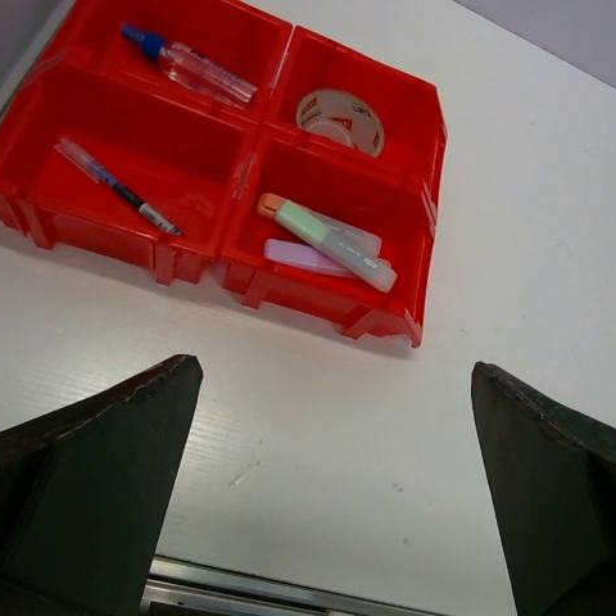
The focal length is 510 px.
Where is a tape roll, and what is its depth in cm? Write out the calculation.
Location: (342, 119)
Edge pixels: (301, 100), (384, 134)
Size in the image = √((384 − 301)² + (134 − 100)²) = 90 px
True size ≈ 8.2 cm
Distance = focal length × true size / size in the image = 510 × 8.2 / 90 = 46.5 cm
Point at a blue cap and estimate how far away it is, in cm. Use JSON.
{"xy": [150, 44], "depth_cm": 44.4}
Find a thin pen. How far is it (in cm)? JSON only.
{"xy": [116, 186], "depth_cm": 40.5}
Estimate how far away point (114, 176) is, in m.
0.415
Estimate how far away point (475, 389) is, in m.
0.144
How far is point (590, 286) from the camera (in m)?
0.565
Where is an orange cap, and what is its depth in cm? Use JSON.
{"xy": [271, 204], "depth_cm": 43.5}
